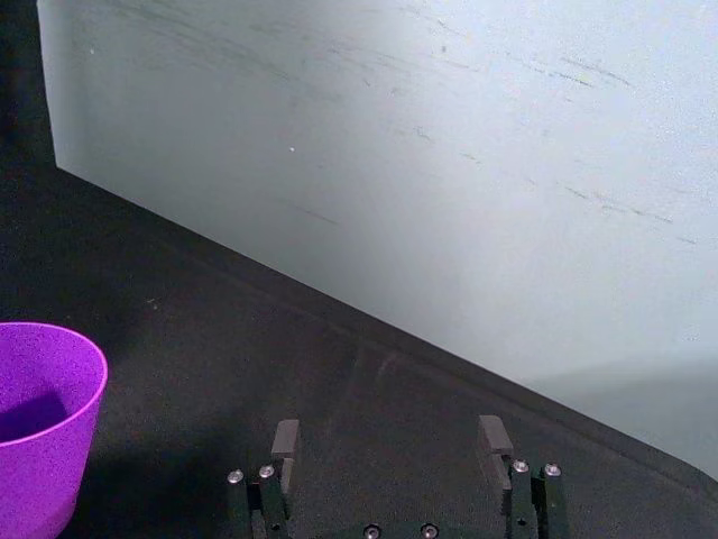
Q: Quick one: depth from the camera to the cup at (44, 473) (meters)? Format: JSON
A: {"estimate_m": 0.157}
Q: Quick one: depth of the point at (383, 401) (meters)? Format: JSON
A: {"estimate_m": 0.351}
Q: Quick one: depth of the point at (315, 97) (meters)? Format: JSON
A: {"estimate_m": 0.683}
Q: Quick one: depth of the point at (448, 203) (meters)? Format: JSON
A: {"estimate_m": 0.679}
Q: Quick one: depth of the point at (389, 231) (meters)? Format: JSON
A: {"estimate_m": 0.725}
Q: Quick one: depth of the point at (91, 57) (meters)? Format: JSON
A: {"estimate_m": 0.786}
